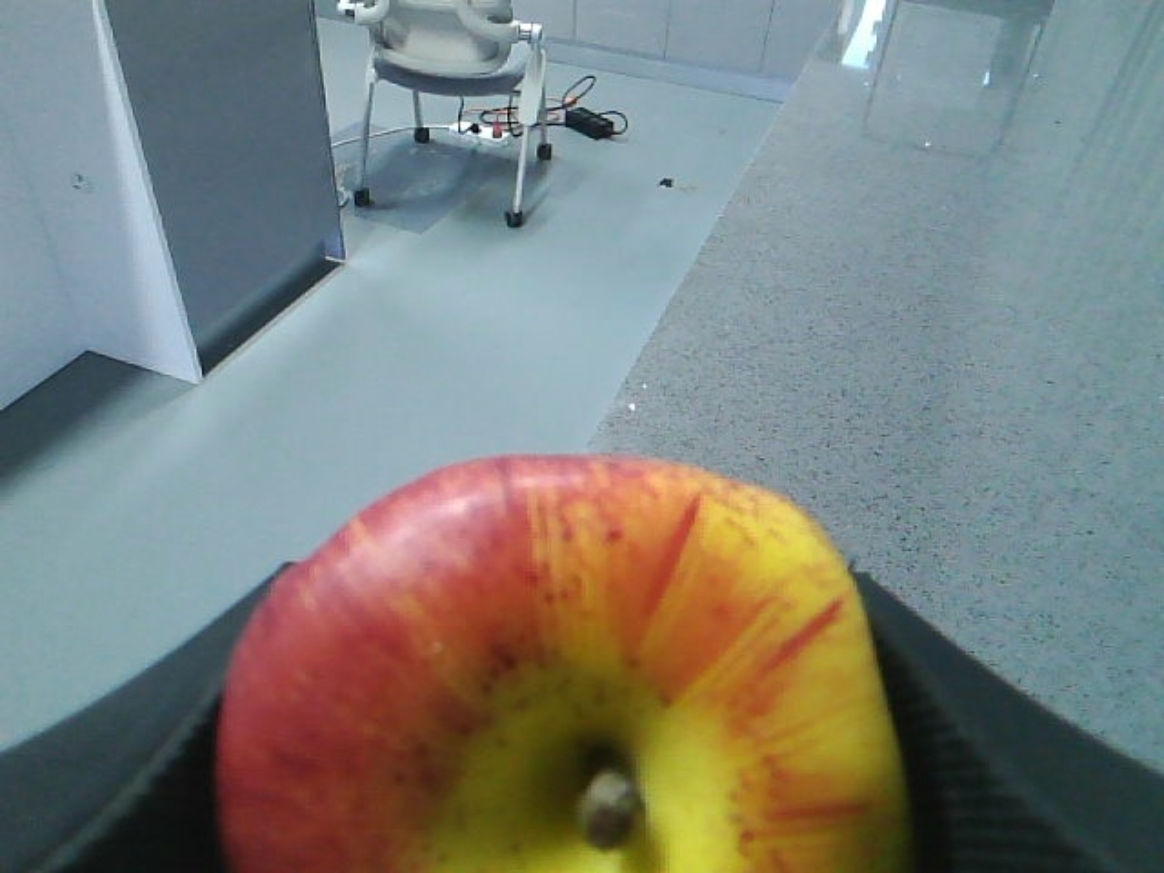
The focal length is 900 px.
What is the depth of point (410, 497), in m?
0.092
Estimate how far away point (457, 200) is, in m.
2.877
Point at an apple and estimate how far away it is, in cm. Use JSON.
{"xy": [555, 662], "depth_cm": 8.4}
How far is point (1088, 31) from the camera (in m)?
1.717
